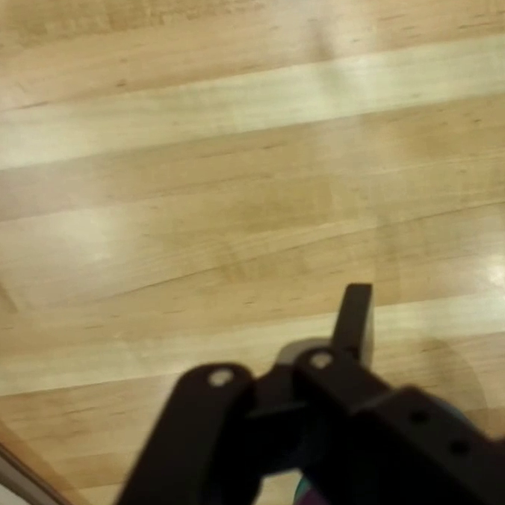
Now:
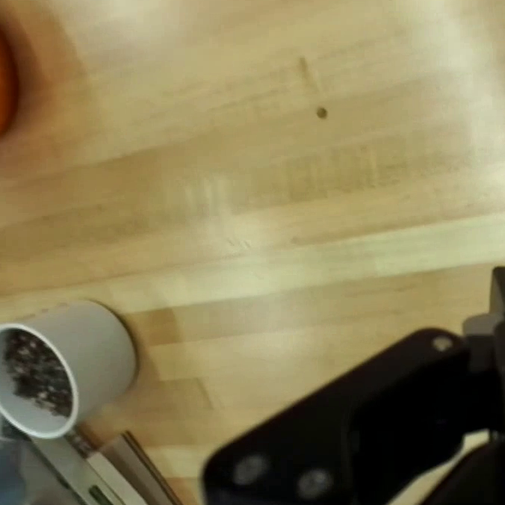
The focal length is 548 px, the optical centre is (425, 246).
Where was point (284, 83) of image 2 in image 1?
out of view
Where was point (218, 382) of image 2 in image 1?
[22, 276]
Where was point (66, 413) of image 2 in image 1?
out of view
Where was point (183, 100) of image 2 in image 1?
out of view
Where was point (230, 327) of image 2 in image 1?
[32, 204]
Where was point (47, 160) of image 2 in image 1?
out of view
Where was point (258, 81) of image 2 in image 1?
out of view
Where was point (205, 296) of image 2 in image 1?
out of view
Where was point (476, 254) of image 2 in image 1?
[360, 103]
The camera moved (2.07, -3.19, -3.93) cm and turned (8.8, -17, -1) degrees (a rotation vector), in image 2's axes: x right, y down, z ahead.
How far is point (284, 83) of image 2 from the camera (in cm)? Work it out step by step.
In image 1: out of view, so can't triangulate
Depth by eye: about 31.6 cm
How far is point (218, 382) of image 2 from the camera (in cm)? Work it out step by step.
In image 1: (22, 276)
Lens distortion: small
Corrected for the turn = (22, 276) rotated by (-8.8, 17, 1) degrees = (227, 347)
Parallax in y = 347 - 382 = -35 px
Pixels from centre = 347 - 246 = 101 px
Depth = (focal length * move down - pixels from centre * move ahead) / parallax = (548 * (-3.19) - 101 * (-3.93)) / (-35) = (-1748.12 - (-396.93)) / (-35) = -1351.19 / (-35) = 38.6 cm
